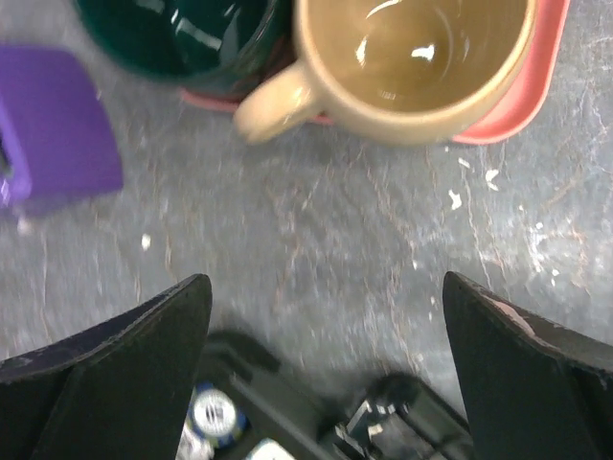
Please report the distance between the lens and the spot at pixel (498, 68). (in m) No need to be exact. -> 0.15
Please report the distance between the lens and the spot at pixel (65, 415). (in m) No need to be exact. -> 0.07
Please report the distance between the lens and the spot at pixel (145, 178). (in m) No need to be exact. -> 0.28
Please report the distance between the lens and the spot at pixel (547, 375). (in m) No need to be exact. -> 0.07
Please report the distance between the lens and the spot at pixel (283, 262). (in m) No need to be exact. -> 0.27
